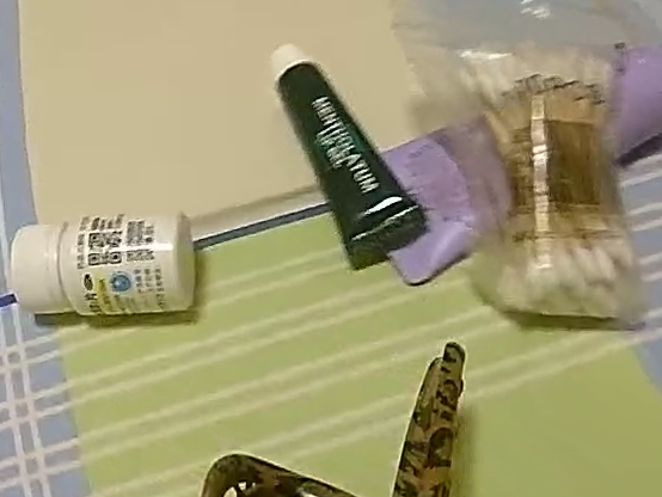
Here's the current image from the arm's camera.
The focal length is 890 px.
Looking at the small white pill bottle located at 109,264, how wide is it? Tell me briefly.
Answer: 26 millimeters wide.
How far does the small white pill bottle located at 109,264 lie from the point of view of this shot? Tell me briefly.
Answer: Somewhere near 217 millimeters.
